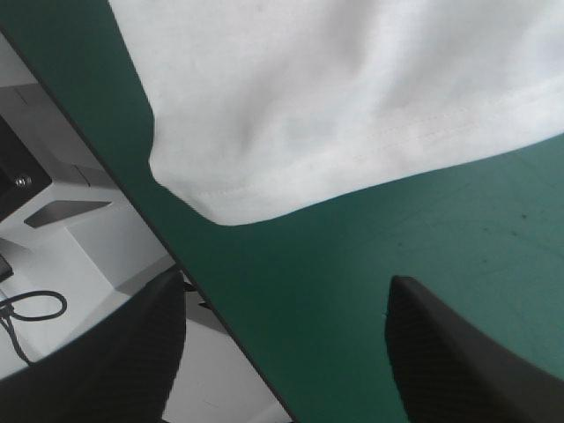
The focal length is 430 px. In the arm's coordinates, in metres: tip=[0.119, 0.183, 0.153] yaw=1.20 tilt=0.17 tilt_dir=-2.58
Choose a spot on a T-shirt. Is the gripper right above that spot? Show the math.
T-shirt: at (291, 105)
Where the gripper would land: (307, 219)
Gap right in the image ≈ -0.008 m
Gap up in the image ≈ 0.051 m
Image right, in the arm's axes = (cos(yaw), sin(yaw)) = (cos(1.20), sin(1.20)) = (0.362, 0.932)
Image up, in the arm's axes = (-sin(yaw), cos(yaw)) = (-0.932, 0.362)
Move = gap right · image right + gap up · image up = -0.008 · (0.362, 0.932) + 0.051 · (-0.932, 0.362) = (-0.050, 0.011) m
New position = tip + move = (0.119, 0.183) + (-0.050, 0.011) = (0.069, 0.194) m
Distance to move = √((-0.050)² + 0.011²) = 0.051 m
Lined up (within 0.02 m)? 0.051 ≥ 0.02, so no
